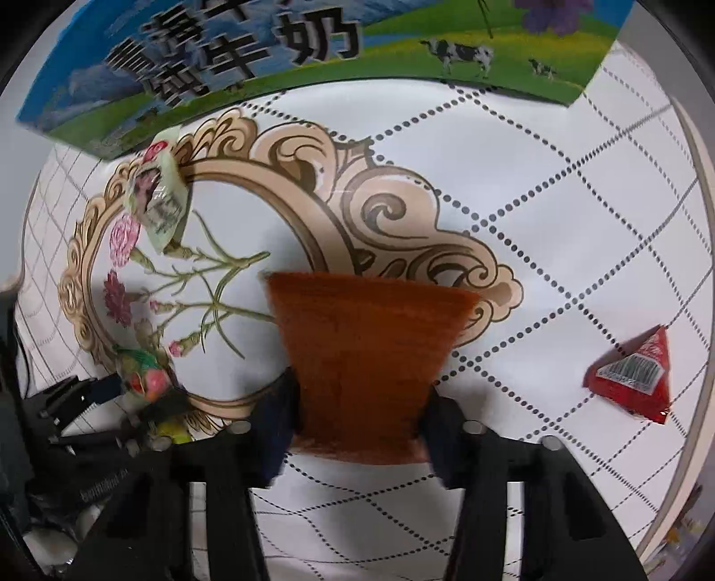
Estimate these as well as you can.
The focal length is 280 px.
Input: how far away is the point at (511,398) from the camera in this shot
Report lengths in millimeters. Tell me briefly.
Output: Roughly 125 mm from the viewpoint.
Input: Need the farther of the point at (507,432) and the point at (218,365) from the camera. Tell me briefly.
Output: Looks like the point at (218,365).
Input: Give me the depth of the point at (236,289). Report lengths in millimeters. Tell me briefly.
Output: Close to 144 mm.
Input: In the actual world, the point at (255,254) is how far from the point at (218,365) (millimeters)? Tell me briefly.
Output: 74 mm or so.
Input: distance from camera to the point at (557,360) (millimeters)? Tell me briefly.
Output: Somewhere near 117 mm.
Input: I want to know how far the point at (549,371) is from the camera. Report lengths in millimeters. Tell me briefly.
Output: Approximately 118 mm.
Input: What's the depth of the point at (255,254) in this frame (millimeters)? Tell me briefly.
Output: Looks like 139 mm.
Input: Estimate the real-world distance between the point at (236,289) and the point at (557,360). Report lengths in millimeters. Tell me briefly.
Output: About 181 mm apart.
